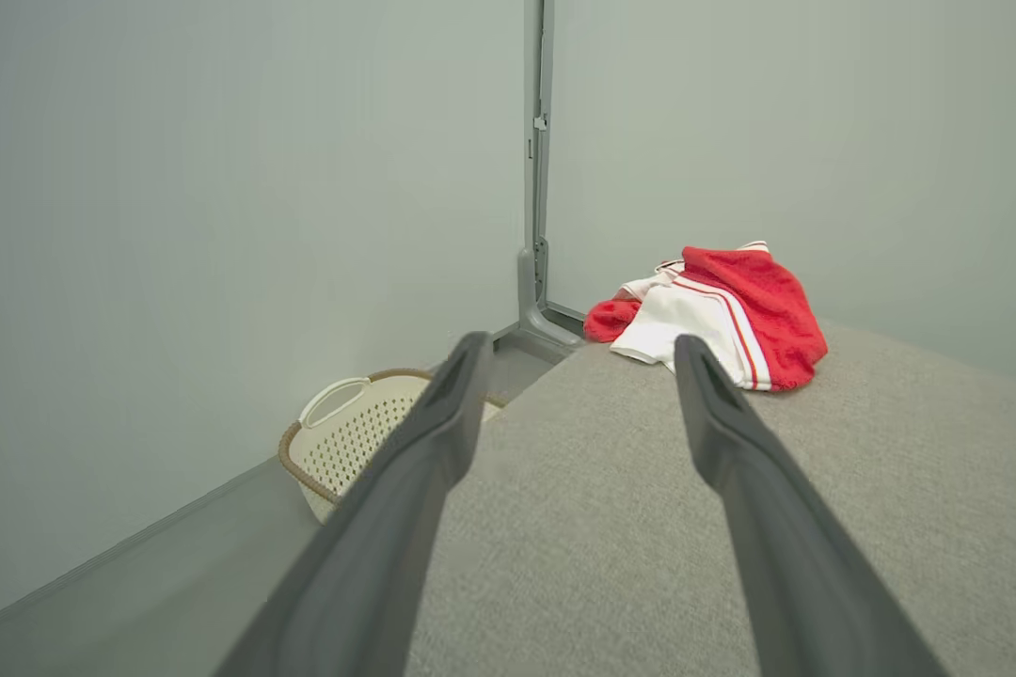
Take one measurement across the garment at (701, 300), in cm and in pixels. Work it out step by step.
Actual size ≈ 19.4 cm
Endpoints: (629, 282), (822, 332)
Apparent size = √((822 - 629)² + (332 - 282)²) = 199 px
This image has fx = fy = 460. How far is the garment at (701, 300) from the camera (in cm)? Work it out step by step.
Depth = focal length · actual size / apparent size = 460 · 19.4 / 199 = 44.8 cm
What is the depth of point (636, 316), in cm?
44.8
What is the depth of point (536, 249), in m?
1.090
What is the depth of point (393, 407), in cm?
74.6
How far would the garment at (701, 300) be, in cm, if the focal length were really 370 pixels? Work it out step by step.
Depth = focal length · actual size / apparent size = 370 · 19.4 / 199 = 36.1 cm
